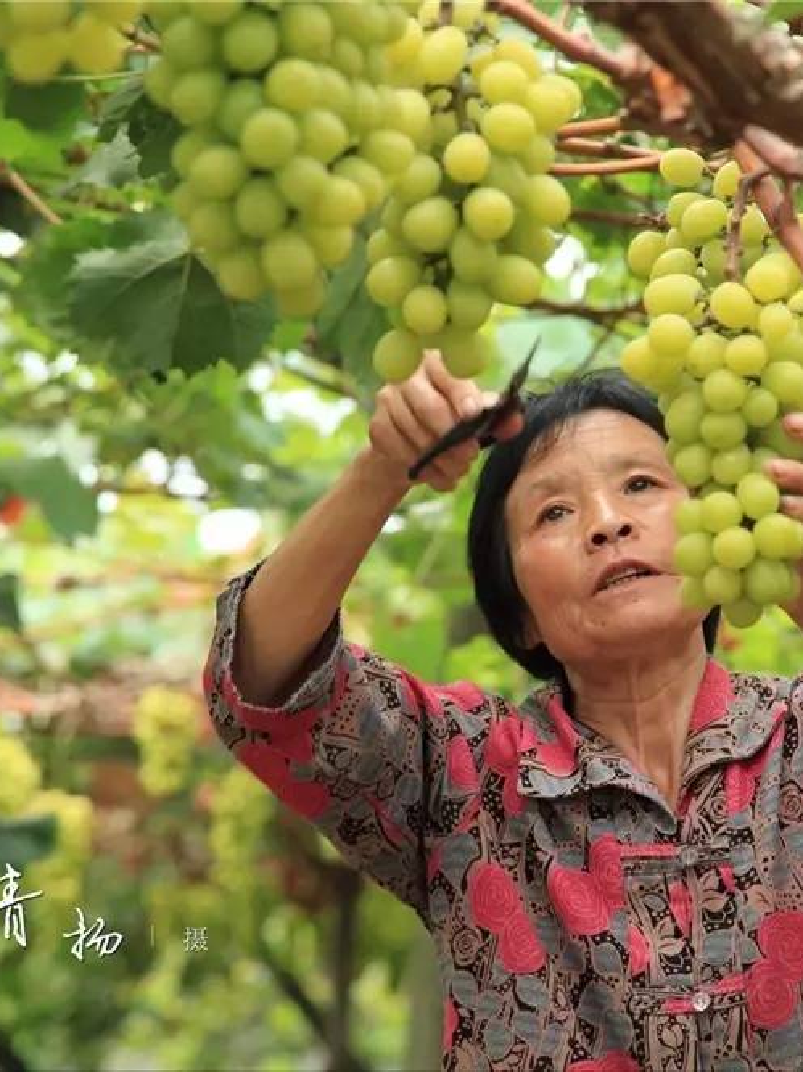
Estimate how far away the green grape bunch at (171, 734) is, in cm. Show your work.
Edges: (164, 684), (164, 797)
True span ≈ 29.4 cm
Span in the image = 797 - 684 = 113 px
Focal length ≈ 1860 px
Distance from the camera = focal length * true span / span in the image = 1860 * 29.4 / 113 = 483.9 cm
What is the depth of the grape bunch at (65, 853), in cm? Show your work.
Edges: (61, 789), (61, 900)
True span ≈ 29.3 cm
Span in the image = 900 - 789 = 111 px
Distance from the camera = focal length * true span / span in the image = 1860 * 29.3 / 111 = 491.0 cm
